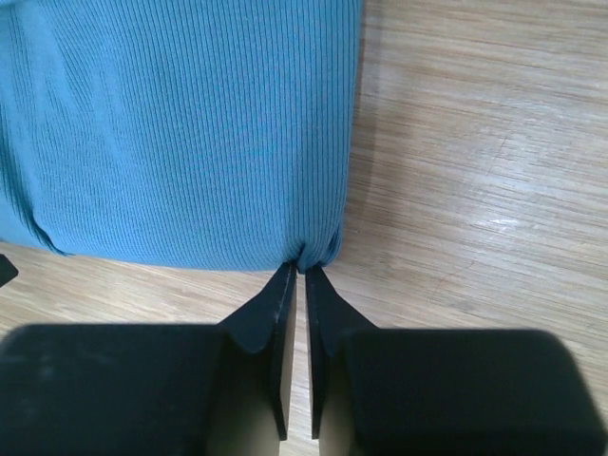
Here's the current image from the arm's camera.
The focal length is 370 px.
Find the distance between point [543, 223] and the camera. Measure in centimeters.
12.6
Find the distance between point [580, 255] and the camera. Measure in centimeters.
12.6
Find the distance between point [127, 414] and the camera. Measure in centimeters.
3.0
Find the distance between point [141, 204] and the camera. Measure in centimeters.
13.8
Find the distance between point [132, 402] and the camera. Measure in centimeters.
3.1
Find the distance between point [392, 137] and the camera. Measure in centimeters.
12.8
